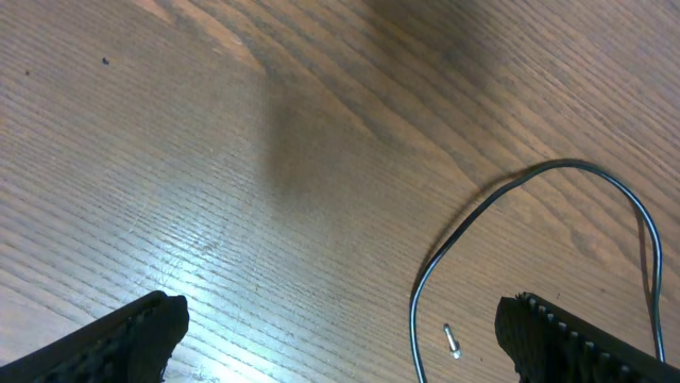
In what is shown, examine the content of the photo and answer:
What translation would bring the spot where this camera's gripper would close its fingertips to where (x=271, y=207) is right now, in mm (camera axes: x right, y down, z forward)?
(-43, -24, 118)

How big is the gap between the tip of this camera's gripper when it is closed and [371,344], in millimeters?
153

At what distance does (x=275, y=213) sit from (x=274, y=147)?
41mm

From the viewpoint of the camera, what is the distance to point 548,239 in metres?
0.248

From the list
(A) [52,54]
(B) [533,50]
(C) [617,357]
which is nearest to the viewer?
(C) [617,357]

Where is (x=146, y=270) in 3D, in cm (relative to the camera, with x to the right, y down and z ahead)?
(-11.7, 4.7, 20.4)

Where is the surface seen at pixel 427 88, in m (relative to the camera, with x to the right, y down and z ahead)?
(0.055, -0.067, 0.225)

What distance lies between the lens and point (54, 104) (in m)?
0.189

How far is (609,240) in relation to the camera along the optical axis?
0.844 ft

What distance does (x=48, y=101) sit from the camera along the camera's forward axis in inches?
7.42

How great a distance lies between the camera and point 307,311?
222mm

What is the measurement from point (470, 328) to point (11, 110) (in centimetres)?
31.0

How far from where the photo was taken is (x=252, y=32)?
0.204 m

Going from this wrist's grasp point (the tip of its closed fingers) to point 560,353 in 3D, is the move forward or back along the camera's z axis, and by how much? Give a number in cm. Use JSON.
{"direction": "back", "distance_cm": 2.0}

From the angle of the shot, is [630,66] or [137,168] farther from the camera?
[630,66]

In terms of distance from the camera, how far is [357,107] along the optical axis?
218mm

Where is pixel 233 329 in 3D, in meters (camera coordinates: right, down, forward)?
(-0.069, 0.086, 0.215)

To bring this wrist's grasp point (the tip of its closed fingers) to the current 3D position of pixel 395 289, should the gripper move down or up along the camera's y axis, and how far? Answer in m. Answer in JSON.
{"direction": "down", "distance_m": 0.032}

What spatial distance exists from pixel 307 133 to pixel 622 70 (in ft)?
0.768

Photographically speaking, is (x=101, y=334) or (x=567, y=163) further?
(x=567, y=163)

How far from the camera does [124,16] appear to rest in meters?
0.192

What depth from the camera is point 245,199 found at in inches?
8.29

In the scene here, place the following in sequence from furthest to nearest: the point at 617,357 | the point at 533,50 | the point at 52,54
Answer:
the point at 533,50 → the point at 52,54 → the point at 617,357

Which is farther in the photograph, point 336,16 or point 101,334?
point 336,16

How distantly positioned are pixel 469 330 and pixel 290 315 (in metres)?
0.126

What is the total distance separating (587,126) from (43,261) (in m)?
0.362

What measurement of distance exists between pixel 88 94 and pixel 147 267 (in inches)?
4.09
